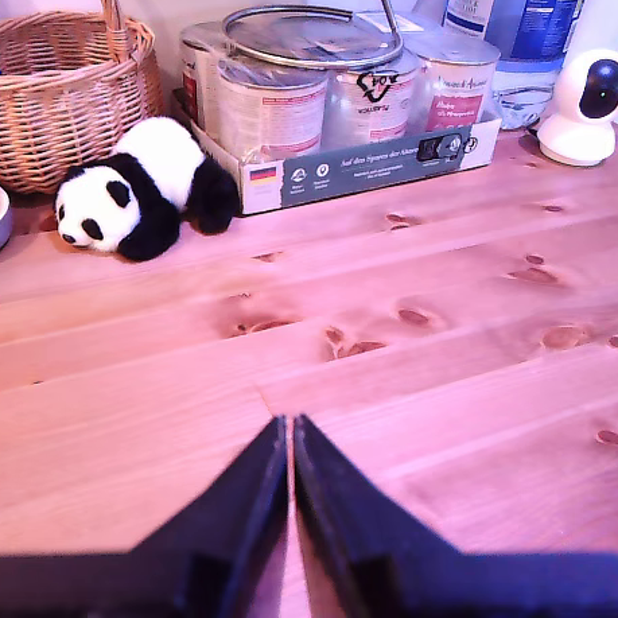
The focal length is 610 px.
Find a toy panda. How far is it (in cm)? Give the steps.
Position in the image: (123, 203)
Edges: (76, 247), (209, 157)
Span in pixels = sqrt((209 - 76)**2 + (247 - 157)**2) = 161 px
True span ~ 14.5 cm
Depth = focal length * true span / span in pixels = 610 * 14.5 / 161 = 54.9 cm
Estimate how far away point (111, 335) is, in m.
0.437
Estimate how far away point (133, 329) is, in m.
0.444
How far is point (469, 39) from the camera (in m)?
0.654
